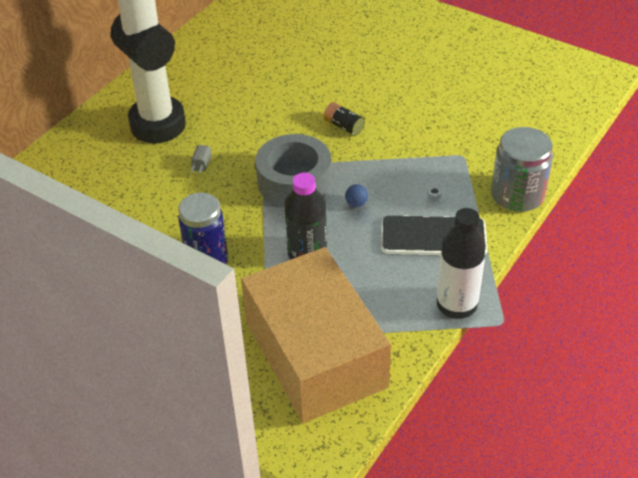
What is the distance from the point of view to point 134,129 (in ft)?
5.266

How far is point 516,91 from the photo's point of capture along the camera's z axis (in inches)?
66.33

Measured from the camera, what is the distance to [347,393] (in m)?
1.236

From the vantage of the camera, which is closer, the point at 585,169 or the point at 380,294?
the point at 380,294

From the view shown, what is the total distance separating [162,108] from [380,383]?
608mm

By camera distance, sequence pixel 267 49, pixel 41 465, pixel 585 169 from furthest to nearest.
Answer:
pixel 585 169, pixel 267 49, pixel 41 465

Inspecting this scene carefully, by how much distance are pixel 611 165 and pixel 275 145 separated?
138.8 centimetres

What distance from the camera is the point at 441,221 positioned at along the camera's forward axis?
1.463 metres

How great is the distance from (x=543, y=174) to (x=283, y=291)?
0.435m

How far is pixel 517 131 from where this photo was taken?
145.1cm

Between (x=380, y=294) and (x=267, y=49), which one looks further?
(x=267, y=49)

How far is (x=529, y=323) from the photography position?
2274mm

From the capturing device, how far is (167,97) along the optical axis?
158.6cm

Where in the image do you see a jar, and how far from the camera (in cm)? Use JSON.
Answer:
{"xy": [521, 169], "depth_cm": 142.1}

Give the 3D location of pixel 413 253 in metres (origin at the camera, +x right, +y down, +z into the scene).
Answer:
(0.135, 0.021, 1.426)

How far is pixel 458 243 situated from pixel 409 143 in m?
0.378

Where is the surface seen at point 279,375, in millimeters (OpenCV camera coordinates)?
(-50, 174, 1267)

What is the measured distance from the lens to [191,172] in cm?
154.5
